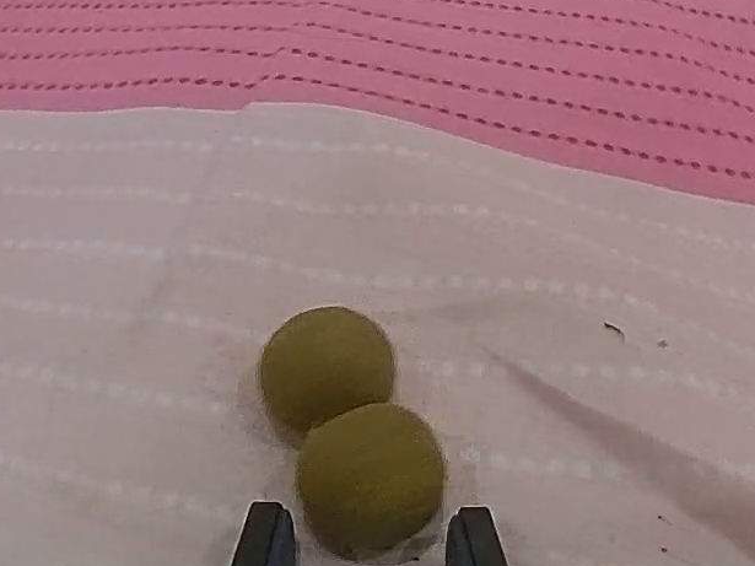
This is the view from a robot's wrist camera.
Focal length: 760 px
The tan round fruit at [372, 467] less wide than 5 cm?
yes
